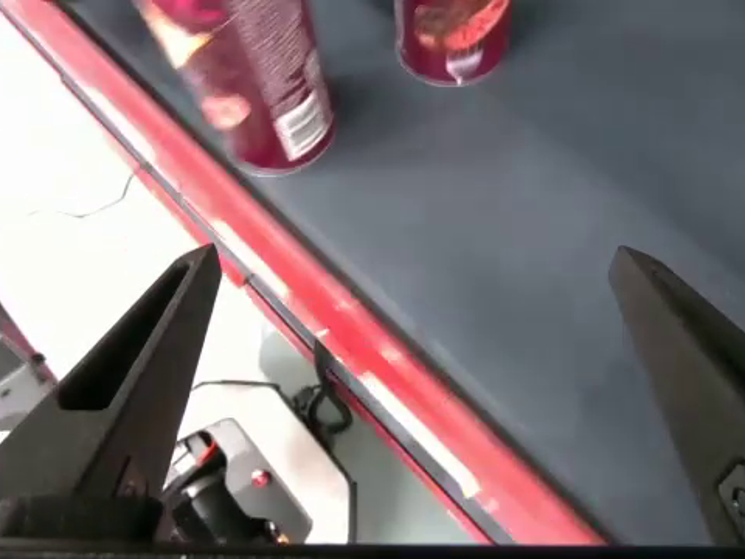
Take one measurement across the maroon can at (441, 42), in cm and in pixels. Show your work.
Real span ~ 6.0 cm
Edge pixels: (398, 42), (508, 42)
Span in pixels = 508 - 398 = 110 px
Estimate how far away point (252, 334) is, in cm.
118.9
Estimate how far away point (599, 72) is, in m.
0.290
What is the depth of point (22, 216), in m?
1.348
